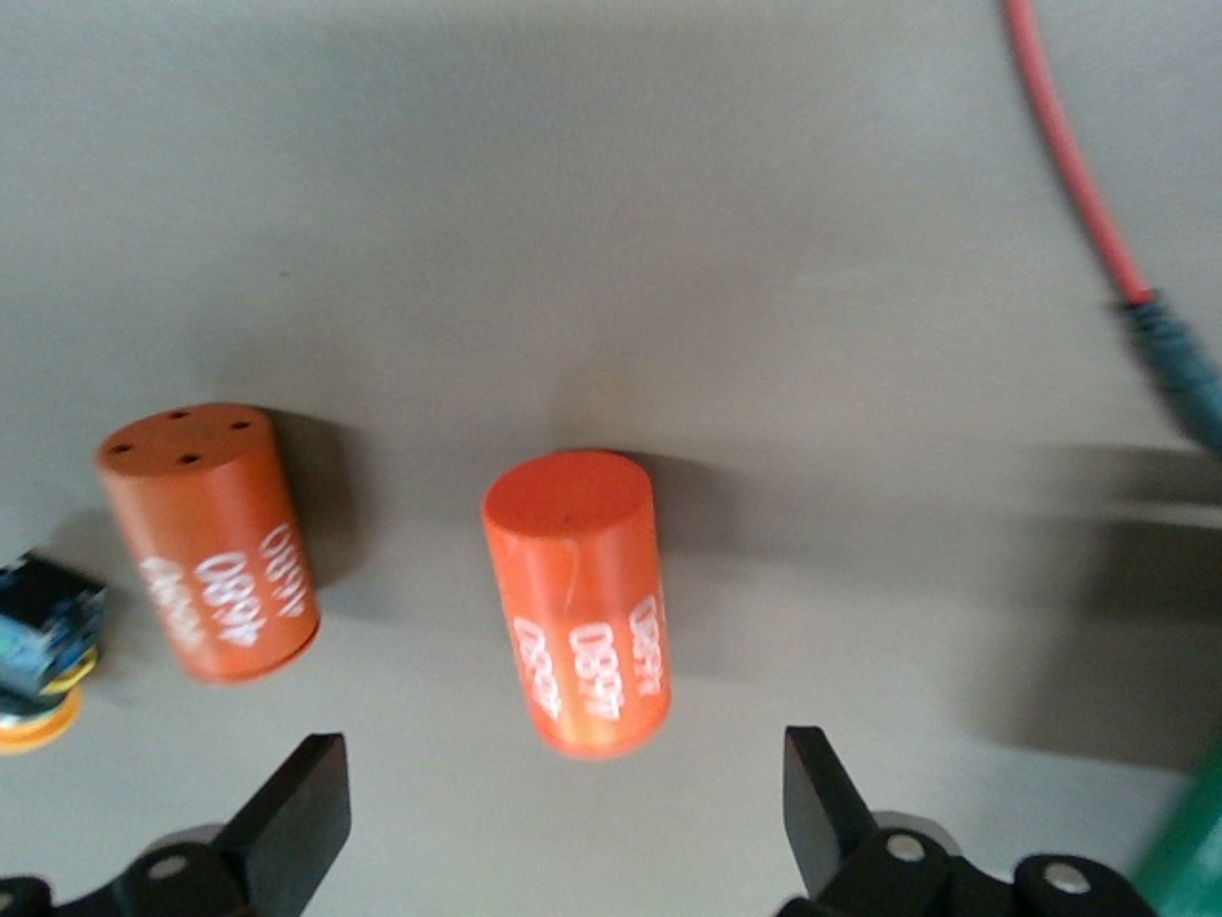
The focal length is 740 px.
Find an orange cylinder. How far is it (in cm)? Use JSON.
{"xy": [193, 476], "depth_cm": 20.2}
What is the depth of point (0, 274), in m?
0.222
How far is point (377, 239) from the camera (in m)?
0.194
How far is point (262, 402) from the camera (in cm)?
23.0
